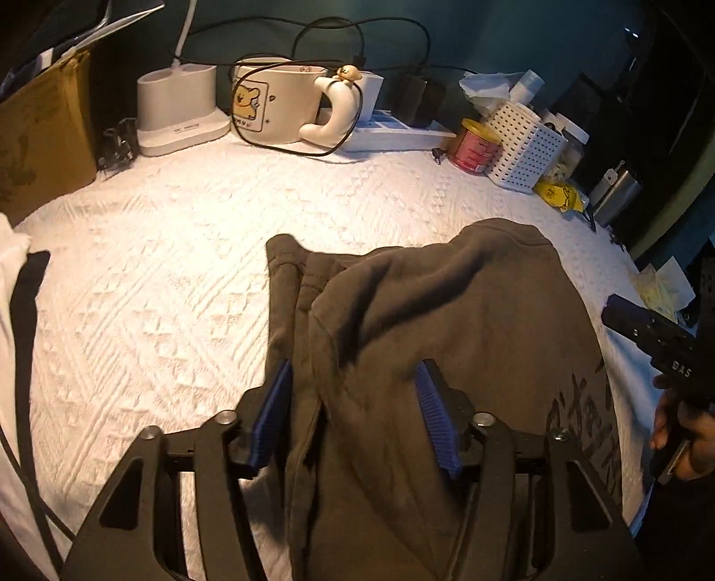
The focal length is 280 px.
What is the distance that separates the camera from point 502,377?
13.7 centimetres

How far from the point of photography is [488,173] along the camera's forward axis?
325 millimetres

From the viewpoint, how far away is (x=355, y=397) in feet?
0.369

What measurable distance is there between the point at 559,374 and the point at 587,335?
0.206ft

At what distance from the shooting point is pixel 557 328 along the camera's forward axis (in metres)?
0.165

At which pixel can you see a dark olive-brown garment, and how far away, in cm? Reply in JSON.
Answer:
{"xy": [425, 322], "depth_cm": 14.5}

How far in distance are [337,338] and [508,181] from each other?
1.133 ft

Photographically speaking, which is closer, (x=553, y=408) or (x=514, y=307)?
(x=553, y=408)

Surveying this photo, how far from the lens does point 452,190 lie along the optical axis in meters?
0.274

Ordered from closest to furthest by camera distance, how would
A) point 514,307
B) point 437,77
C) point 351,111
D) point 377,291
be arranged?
point 377,291 → point 514,307 → point 351,111 → point 437,77

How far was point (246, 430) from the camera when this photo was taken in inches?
2.77

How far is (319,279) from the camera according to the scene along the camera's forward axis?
14.2 cm

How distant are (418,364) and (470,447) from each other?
66mm

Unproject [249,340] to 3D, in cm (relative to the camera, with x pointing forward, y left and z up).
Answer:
(13.2, 5.5, -2.3)

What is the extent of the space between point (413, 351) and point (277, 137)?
0.233m

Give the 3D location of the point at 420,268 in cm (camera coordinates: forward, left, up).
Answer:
(16.0, -3.7, 1.6)

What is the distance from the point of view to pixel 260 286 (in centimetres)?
15.0

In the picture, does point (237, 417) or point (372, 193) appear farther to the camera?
point (372, 193)
